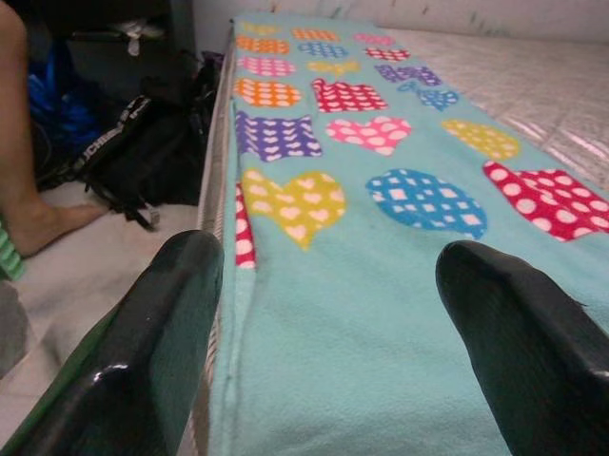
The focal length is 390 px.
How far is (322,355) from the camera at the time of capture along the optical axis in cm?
25.7

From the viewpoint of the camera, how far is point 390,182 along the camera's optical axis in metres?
0.452

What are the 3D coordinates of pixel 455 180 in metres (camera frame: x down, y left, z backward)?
(-0.055, -0.184, -0.475)

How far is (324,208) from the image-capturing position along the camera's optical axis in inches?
15.74

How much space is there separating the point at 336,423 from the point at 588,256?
30.7 centimetres

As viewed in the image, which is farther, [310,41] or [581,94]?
[310,41]

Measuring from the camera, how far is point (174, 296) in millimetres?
69

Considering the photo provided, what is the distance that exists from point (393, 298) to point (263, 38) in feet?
2.968

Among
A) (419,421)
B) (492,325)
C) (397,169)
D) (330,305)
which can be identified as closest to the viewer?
(492,325)

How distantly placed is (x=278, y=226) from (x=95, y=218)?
0.832 m

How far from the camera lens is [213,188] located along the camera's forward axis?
0.466m

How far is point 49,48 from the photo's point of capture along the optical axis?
1011 millimetres

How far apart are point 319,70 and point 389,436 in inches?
29.44

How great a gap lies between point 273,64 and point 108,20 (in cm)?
45.5

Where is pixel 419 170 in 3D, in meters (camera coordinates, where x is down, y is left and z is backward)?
(-0.068, -0.143, -0.486)

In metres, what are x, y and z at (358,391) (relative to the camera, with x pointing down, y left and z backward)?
(0.105, -0.033, -0.240)

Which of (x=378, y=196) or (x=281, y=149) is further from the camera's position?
(x=281, y=149)

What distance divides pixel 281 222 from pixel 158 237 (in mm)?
700

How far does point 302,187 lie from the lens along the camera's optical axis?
1.409 feet

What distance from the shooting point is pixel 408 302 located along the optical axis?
304 mm

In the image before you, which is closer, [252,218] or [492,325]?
[492,325]

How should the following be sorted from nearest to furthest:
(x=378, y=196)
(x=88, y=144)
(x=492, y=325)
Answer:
(x=492, y=325) < (x=378, y=196) < (x=88, y=144)

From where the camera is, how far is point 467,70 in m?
0.982
